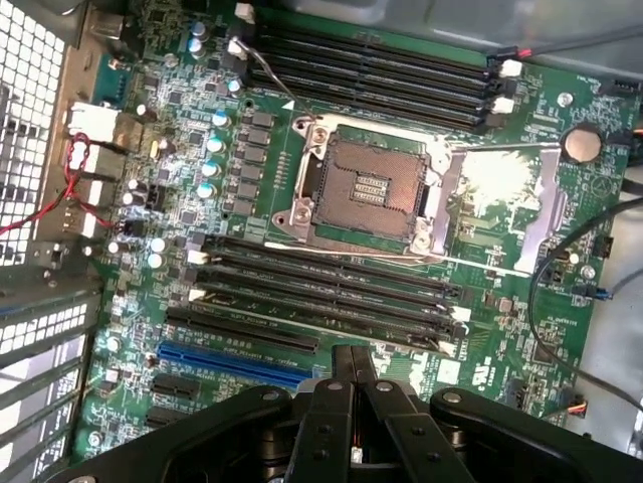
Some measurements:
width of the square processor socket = 5.6 centimetres
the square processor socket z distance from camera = 22.8 centimetres
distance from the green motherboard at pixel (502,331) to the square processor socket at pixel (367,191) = 11.4 centimetres
